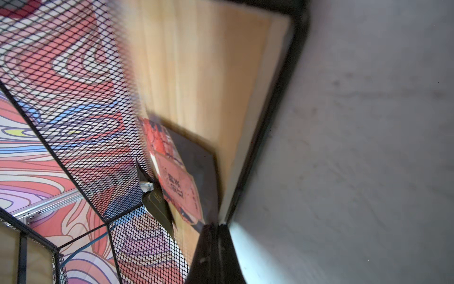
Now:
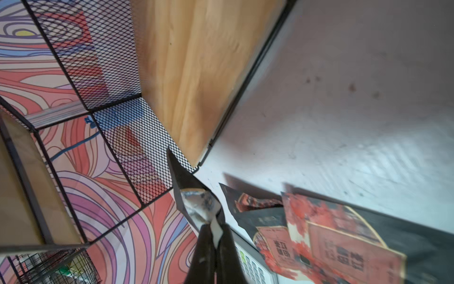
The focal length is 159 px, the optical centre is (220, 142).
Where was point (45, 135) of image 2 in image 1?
[74, 210]
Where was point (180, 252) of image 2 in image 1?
out of view
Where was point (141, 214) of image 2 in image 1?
out of view
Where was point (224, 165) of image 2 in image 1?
out of view
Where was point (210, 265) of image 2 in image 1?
on the gripper
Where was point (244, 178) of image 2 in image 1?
out of view
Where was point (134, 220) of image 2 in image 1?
out of view
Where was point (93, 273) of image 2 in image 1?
out of view
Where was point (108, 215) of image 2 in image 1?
out of view
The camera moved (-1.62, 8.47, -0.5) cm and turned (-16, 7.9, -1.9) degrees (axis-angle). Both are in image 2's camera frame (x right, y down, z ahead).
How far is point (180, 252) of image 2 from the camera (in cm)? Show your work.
Match in image 1: out of view, so can't triangulate
Depth by eye ≈ 58.0 cm
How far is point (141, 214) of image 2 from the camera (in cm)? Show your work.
Match in image 1: out of view, so can't triangulate
Depth by eye ≈ 58.0 cm
